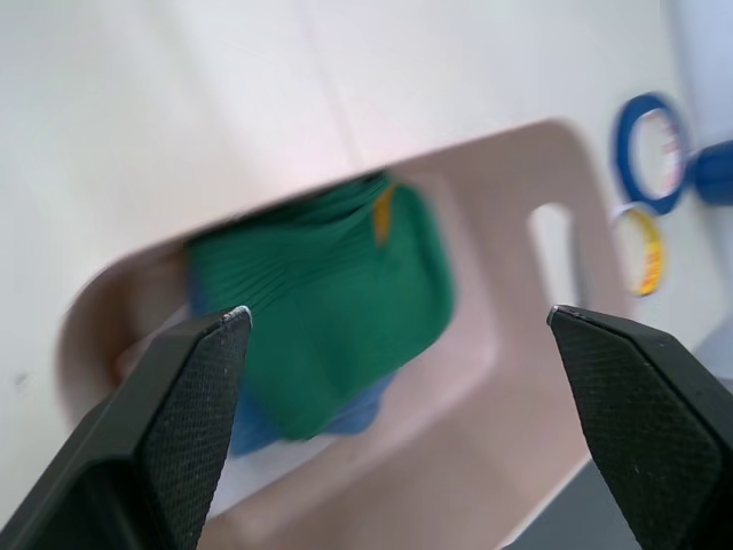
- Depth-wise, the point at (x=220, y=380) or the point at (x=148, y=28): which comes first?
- the point at (x=220, y=380)
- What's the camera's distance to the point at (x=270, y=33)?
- ~223 mm
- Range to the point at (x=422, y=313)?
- ~240 mm
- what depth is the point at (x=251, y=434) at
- ~203 mm
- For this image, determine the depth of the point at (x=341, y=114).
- ~245 mm
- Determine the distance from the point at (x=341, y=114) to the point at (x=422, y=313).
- ~116 mm
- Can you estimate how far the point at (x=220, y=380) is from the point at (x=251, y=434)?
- ~134 mm
